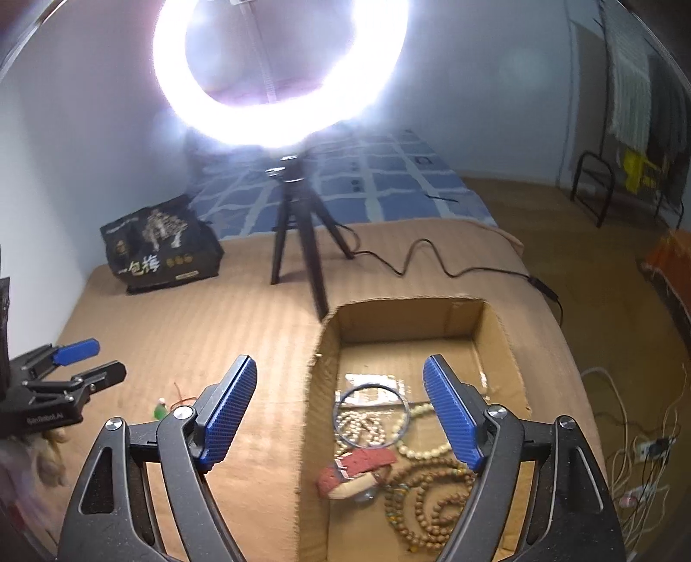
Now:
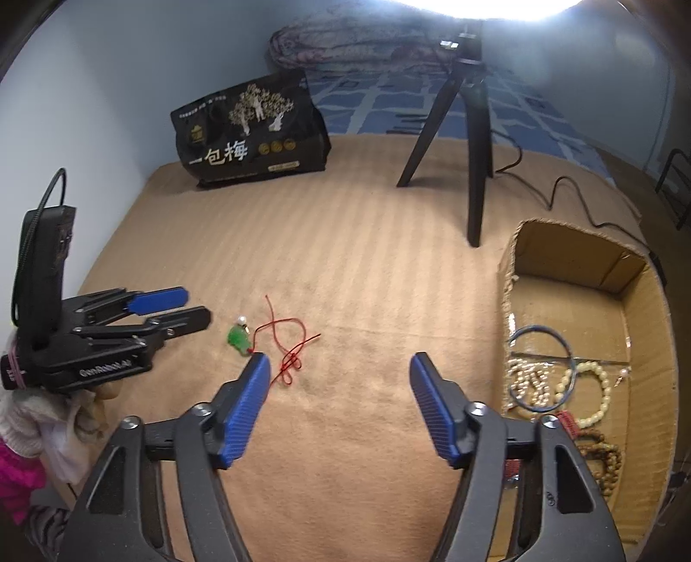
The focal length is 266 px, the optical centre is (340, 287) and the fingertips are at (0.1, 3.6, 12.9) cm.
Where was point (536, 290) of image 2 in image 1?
[372, 354]
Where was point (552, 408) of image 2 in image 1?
[388, 445]
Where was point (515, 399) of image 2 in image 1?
[349, 443]
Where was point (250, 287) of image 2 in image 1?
[166, 376]
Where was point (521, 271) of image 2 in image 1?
[359, 340]
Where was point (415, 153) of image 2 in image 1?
[276, 257]
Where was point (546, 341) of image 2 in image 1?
[380, 394]
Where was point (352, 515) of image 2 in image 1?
[245, 531]
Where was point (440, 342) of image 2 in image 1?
[290, 405]
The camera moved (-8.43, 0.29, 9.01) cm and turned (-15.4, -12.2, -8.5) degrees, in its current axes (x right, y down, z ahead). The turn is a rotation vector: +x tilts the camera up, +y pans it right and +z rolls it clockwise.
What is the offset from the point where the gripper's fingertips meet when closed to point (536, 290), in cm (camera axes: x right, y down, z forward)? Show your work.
Same point in image 1: (372, 354)
Lens distortion: too large to triangulate
Depth by eye ≈ 18.7 cm
Right of the camera ≈ 17.1 cm
Down from the camera ≈ 0.3 cm
From the fingertips = (right, down, depth) - fingertips = (17.1, 0.3, 18.7) - (0.1, 3.6, 12.9) = (17.0, -3.3, 5.8) cm
If I closed now, would that point be between the fingertips? no
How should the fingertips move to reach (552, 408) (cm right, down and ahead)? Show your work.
Same point in image 1: (388, 445)
Lens distortion: too large to triangulate
Depth by eye ≈ 13.1 cm
Right of the camera ≈ 15.3 cm
Down from the camera ≈ 8.7 cm
From the fingertips = (right, down, depth) - fingertips = (15.3, 8.7, 13.1) - (0.1, 3.6, 12.9) = (15.2, 5.1, 0.2) cm
If I closed now, would that point be between the fingertips? no
